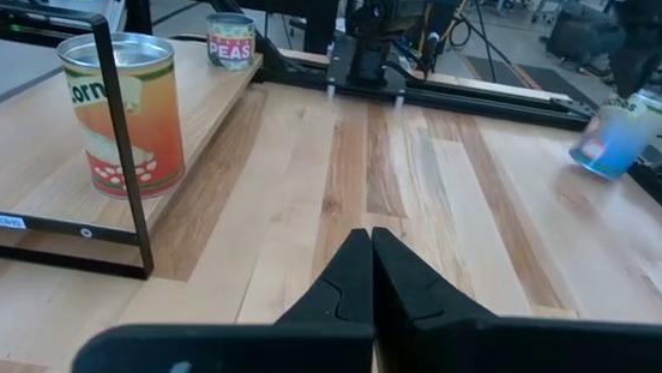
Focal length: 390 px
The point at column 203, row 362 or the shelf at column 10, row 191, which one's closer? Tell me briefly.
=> The point at column 203, row 362 is closest.
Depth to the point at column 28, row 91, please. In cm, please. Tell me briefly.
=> Approximately 37.9 cm.
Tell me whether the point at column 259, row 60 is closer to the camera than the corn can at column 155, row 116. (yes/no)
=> no
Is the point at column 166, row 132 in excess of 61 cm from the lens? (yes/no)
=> no
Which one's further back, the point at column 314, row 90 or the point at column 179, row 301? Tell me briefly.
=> I'd go with the point at column 314, row 90.
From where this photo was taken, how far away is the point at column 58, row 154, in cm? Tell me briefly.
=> I'd estimate 30.6 cm.
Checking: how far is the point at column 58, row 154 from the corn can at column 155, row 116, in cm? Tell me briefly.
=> Looks like 11.8 cm.
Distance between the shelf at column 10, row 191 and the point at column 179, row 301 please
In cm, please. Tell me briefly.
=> ~14.2 cm
